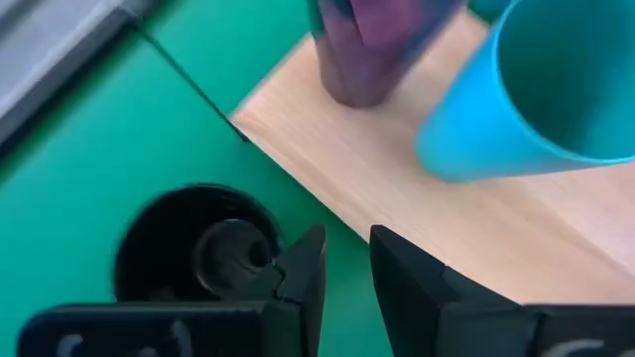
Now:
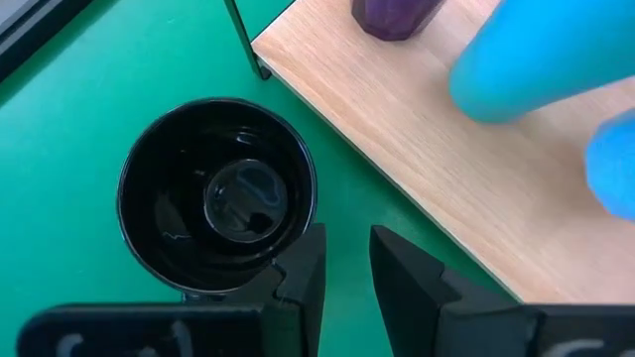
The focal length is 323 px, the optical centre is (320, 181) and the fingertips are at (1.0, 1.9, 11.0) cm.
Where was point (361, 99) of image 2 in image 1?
[333, 165]
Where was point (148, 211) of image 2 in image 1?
[141, 276]
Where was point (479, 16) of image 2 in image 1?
[442, 81]
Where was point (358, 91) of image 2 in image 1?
[330, 157]
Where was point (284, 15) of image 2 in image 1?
[260, 89]
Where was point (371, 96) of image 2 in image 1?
[342, 161]
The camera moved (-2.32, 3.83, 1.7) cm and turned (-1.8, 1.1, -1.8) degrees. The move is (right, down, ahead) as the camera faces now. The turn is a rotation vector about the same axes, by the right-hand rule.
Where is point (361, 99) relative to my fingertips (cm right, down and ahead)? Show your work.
Same point in image 1: (333, 165)
Lens distortion: small
Corrected for the turn = (333, 165) rotated by (1.8, -1.1, 1.8) degrees = (327, 155)
Disparity in y = 155 - 99 = 56 px
Pixels from centre = 155 - 181 = -26 px
Depth = (focal length * move down - pixels from centre * move ahead) / disparity = (323 * 3.83 - (-26) * 1.7) / 56 = (1237.09 - (-44.2)) / 56 = 1281.29 / 56 = 22.9 cm
Right of the camera = (x - centre x) * depth / focal length = (361 - 320) * 22.9 / 323 = 2.9 cm
Down from the camera = (y - centre y) * depth / focal length = (99 - 181) * 22.9 / 323 = -5.8 cm
Offset = (right, down, depth) - fingertips = (2.9, -5.8, 22.9) - (1.0, 1.9, 11.0) = (1.9, -7.7, 11.9) cm
Between the fingers? no
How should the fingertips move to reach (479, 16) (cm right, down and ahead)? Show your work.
Same point in image 1: (442, 81)
Lens distortion: small
Corrected for the turn = (442, 81) rotated by (1.8, -1.1, 1.8) degrees = (439, 74)
Disparity in y = 74 - 16 = 58 px
Pixels from centre = 74 - 181 = -107 px
Depth = (focal length * move down - pixels from centre * move ahead) / disparity = (323 * 3.83 - (-107) * 1.7) / 58 = (1237.09 - (-181.9)) / 58 = 1418.99 / 58 = 24.5 cm
Right of the camera ≈ 12.3 cm
Down from the camera ≈ -12.7 cm
Offset = (right, down, depth) - fingertips = (12.3, -12.7, 24.5) - (1.0, 1.9, 11.0) = (11.3, -14.6, 13.5) cm
Between the fingers? no
